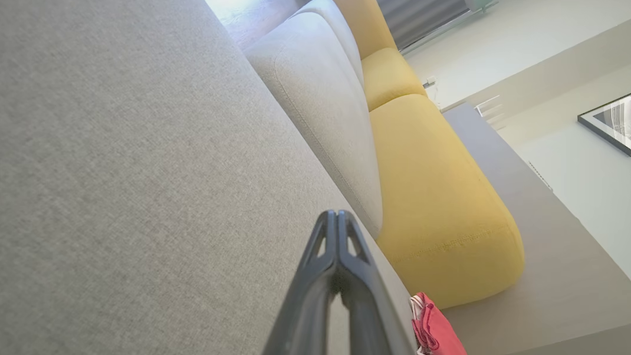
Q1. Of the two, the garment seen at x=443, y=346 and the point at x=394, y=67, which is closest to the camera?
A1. The garment seen at x=443, y=346.

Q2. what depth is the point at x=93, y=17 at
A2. Approximately 0.20 m.

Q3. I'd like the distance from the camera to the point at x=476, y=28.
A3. Approximately 2.70 m.

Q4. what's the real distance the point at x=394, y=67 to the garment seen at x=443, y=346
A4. Approximately 1.93 m.

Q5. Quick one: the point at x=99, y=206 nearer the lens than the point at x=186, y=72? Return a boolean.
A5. True

